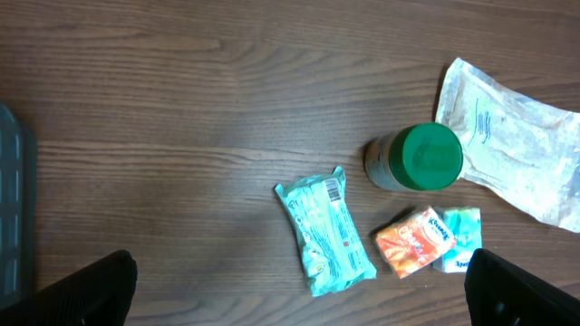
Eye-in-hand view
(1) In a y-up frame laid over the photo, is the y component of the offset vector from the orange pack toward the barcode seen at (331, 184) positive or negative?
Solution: positive
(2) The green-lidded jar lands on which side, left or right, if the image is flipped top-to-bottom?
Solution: right
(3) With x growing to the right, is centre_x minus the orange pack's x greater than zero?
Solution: no
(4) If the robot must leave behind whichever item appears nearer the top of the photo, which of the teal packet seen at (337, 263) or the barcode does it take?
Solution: the teal packet
